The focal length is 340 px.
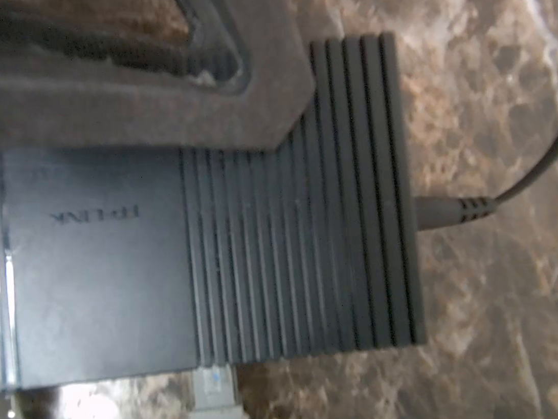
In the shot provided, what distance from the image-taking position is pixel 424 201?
4.09 inches

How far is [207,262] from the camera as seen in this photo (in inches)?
2.78

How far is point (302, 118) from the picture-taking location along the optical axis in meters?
0.079

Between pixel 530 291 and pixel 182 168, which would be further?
pixel 530 291

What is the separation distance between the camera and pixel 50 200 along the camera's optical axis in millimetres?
66

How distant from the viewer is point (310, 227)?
0.076 m

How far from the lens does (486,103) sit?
0.121 metres

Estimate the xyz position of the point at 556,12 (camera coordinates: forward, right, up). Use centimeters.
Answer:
(12.9, 8.3, 5.6)

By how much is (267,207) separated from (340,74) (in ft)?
0.103

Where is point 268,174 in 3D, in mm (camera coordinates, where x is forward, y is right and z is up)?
(75, -3, 7)

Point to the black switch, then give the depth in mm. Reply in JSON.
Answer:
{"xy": [102, 270], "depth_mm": 67}

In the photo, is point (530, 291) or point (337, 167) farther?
point (530, 291)

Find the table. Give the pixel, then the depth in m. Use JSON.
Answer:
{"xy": [526, 367], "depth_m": 0.113}

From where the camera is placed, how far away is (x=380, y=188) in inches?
3.11

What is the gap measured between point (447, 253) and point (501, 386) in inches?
1.58

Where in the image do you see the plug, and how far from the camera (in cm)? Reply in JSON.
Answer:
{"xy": [213, 403], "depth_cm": 8.0}

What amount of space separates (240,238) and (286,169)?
0.017 metres

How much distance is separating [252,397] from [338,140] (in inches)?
2.74

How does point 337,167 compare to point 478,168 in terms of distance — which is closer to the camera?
point 337,167

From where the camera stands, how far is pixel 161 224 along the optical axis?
70mm
